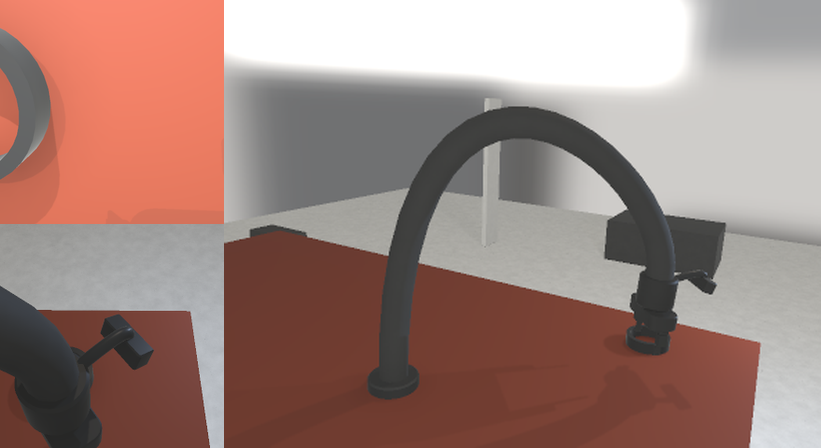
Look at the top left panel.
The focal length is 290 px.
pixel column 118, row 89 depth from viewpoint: 18 centimetres
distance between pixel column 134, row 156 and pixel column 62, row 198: 6 centimetres
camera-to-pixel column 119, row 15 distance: 17 centimetres
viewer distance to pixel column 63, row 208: 20 centimetres
